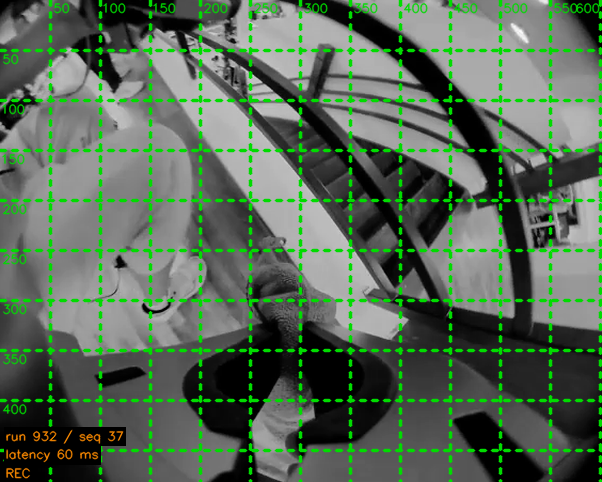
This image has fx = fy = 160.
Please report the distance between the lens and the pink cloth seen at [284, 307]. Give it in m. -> It's 0.090 metres away.
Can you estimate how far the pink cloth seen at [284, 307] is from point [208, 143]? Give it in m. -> About 0.839 metres, straight-line.
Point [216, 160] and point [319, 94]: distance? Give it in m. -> Roughly 2.078 metres in a straight line.
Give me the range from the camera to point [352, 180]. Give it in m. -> Somewhere near 1.264 metres.
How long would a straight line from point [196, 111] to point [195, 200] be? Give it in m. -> roughly 0.462 metres
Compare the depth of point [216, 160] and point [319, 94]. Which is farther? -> Point [319, 94].
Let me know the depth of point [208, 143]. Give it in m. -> 0.626 metres, roughly.
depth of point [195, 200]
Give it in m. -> Its depth is about 0.624 metres.
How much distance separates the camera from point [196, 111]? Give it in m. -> It's about 0.583 metres away.
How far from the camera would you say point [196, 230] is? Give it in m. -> It's 0.621 metres away.
